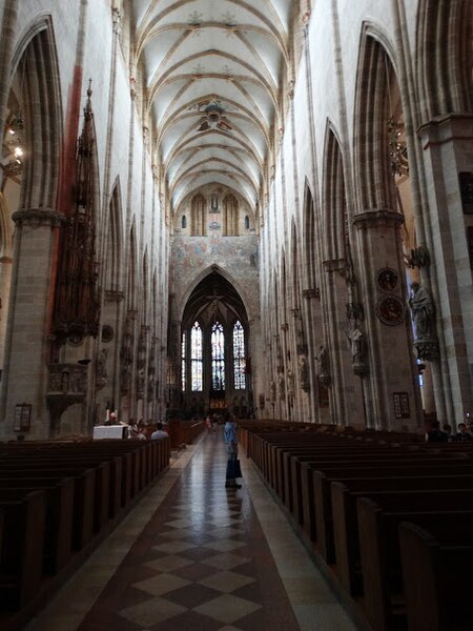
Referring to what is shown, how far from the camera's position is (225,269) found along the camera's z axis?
35.6 metres

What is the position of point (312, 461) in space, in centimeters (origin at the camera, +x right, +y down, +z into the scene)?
(68, 130, 429)

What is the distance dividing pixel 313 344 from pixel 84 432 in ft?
28.5

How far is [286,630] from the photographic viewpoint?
2455 millimetres

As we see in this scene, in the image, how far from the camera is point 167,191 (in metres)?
33.2

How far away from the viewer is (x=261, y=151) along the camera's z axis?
1204 inches

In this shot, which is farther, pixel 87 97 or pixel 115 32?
pixel 115 32

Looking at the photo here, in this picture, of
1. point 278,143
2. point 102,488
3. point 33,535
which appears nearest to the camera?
point 33,535

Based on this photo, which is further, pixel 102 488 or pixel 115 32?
pixel 115 32

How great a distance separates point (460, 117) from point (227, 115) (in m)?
24.1

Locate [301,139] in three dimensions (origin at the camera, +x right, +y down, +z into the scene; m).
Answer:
(2.49, -6.77, 18.45)

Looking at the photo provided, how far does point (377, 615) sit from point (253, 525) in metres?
3.03

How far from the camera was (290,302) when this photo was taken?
22.2m

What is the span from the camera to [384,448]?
216 inches

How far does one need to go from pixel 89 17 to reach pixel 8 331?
9447mm

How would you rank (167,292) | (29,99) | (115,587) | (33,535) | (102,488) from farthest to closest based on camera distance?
(167,292), (29,99), (102,488), (115,587), (33,535)

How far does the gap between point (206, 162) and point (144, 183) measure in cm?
1341

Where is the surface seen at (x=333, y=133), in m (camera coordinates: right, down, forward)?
(2.83, -5.31, 13.98)

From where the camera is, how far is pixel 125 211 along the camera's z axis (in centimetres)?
1867

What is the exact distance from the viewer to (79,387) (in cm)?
1055

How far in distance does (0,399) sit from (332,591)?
9.03m

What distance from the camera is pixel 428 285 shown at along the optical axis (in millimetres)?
7852

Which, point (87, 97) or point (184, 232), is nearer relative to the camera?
point (87, 97)
